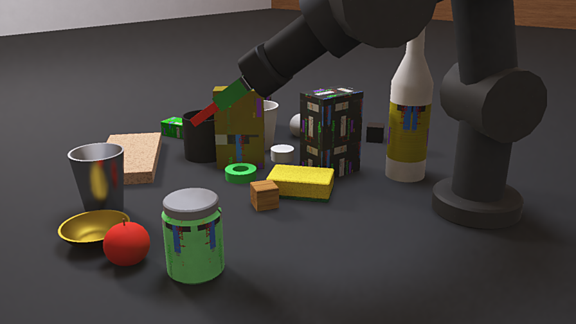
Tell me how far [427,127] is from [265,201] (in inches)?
13.34

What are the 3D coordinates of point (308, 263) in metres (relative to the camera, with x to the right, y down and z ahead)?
(0.029, 0.142, 0.729)

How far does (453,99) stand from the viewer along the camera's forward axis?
2.671ft

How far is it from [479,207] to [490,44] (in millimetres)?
250

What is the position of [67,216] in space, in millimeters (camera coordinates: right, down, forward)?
(-368, 91, 866)

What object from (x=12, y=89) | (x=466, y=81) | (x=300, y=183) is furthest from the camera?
(x=12, y=89)

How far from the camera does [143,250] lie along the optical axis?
2.331 ft

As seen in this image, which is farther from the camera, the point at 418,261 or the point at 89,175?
the point at 89,175

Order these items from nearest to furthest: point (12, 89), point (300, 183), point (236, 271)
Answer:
point (236, 271), point (300, 183), point (12, 89)

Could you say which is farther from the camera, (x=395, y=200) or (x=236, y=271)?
(x=395, y=200)

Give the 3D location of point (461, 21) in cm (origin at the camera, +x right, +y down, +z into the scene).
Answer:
(24.8, -20.1, 74.1)

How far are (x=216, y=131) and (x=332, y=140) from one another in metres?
0.231

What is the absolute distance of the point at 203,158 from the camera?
1087mm

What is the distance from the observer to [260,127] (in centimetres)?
102.7

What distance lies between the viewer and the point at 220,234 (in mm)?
680

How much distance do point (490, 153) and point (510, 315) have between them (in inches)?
10.67

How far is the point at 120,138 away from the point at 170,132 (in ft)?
0.410

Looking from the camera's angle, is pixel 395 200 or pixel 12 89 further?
pixel 12 89

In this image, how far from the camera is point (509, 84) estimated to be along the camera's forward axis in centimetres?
74.0

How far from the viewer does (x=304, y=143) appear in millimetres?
1010

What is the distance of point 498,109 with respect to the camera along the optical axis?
75.1cm

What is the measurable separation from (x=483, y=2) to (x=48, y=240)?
2.366 feet

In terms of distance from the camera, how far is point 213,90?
1.000m
